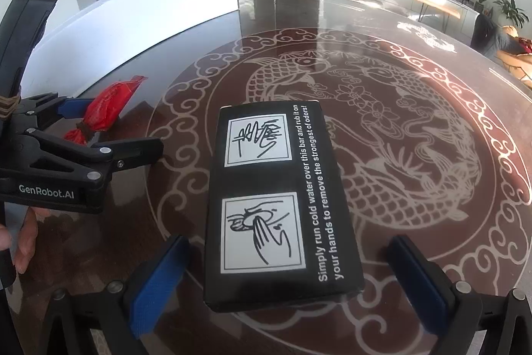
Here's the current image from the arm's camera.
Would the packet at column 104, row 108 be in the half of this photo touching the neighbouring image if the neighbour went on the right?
no
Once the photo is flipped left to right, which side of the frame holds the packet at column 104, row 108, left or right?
right
